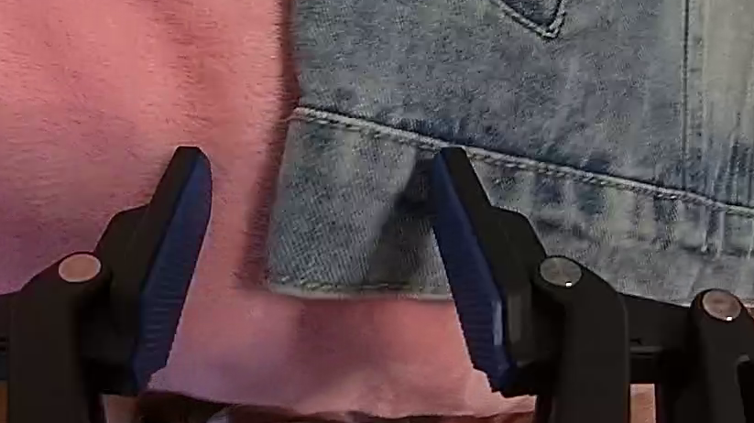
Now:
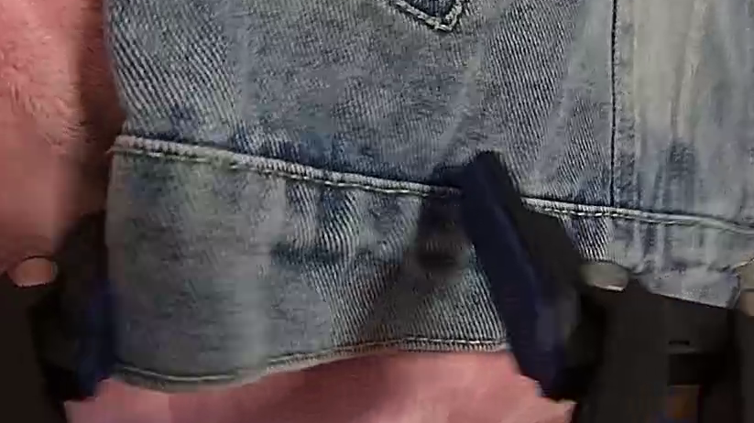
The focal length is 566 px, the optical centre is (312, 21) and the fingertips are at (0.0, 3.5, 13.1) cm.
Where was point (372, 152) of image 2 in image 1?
[494, 131]
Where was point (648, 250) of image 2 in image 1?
[711, 233]
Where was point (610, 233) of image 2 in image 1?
[682, 214]
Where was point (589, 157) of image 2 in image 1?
[666, 148]
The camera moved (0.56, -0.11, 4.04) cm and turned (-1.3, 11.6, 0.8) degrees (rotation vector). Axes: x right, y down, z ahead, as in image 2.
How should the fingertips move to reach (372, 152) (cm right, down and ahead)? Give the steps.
Match in image 1: (494, 131)
Lens distortion: too large to triangulate
Depth ≈ 11.0 cm
Right of the camera = (x - centre x) · depth / focal length = (372 - 312) · 11.0 / 566 = 1.2 cm
Down from the camera = (y - centre y) · depth / focal length = (152 - 21) · 11.0 / 566 = 2.5 cm
From the fingertips = (right, down, depth) - fingertips = (1.2, 2.5, 11.0) - (0.0, 3.5, 13.1) = (1.2, -1.0, -2.1) cm
Would closing now pinch that exact spot? maybe
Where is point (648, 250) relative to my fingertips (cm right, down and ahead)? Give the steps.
Match in image 1: (711, 233)
Lens distortion: too large to triangulate
Depth ≈ 14.4 cm
Right of the camera ≈ 10.5 cm
Down from the camera ≈ 7.2 cm
From the fingertips = (right, down, depth) - fingertips = (10.5, 7.2, 14.4) - (0.0, 3.5, 13.1) = (10.5, 3.7, 1.3) cm
Would closing now pinch that exact spot? no
